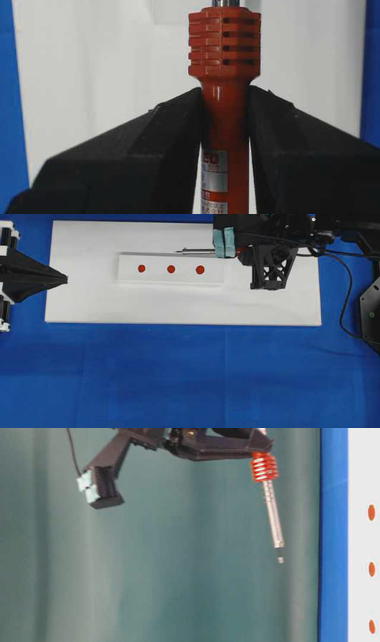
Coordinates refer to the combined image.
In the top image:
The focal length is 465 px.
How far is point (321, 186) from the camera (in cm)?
7.7
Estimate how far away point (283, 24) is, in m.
0.312
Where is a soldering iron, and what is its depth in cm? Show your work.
Pixel: (224, 94)
Opposite edges: (188, 67), (259, 67)
Size in pixels = 259 − 188 = 71 px
Physical size ≈ 2.3 cm
Depth = focal length × physical size ÷ size in pixels = 465 × 2.3 ÷ 71 = 15.1 cm
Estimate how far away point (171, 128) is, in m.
0.104
